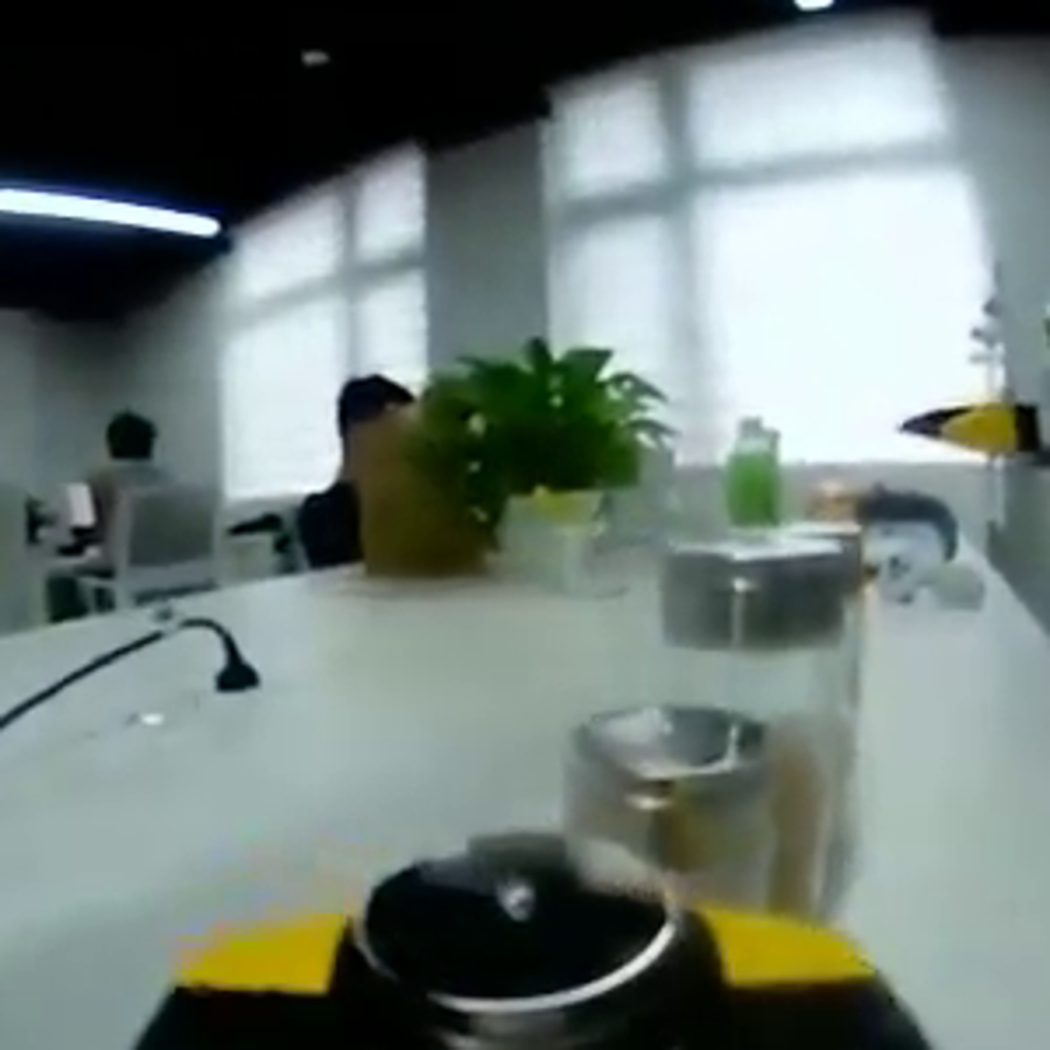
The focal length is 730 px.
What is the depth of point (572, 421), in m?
1.021
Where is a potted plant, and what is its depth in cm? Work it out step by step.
Position in the image: (530, 432)
Edges: (469, 360), (603, 494)
Apparent span = √((603 − 469)² + (494 − 360)²) = 190 px
True span ≈ 28.3 cm
Distance from the camera = focal length × true span ÷ apparent span = 730 × 28.3 ÷ 190 = 108.7 cm
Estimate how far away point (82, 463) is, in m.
4.536
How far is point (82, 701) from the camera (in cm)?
49.8
